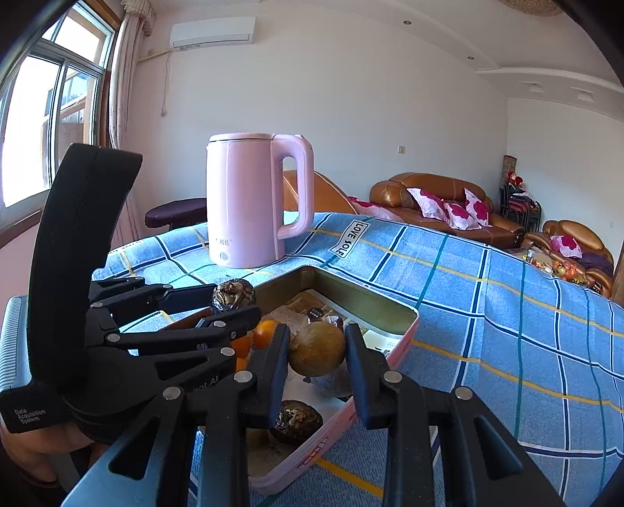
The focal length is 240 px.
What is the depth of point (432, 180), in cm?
244.1
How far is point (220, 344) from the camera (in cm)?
11.7
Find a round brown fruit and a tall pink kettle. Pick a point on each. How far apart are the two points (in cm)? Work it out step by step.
Round brown fruit: at (317, 349), depth ≈ 10.3 cm
Tall pink kettle: at (248, 231), depth ≈ 36.1 cm
Difference across the image ≈ 14.1 cm
Depth difference = 36.1 - 10.3 = 25.8 cm
Straight-line distance = √(difference across the image² + depth difference²) = √(14.1² + 25.8²) = 29.4 cm
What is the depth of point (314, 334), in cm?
10.7
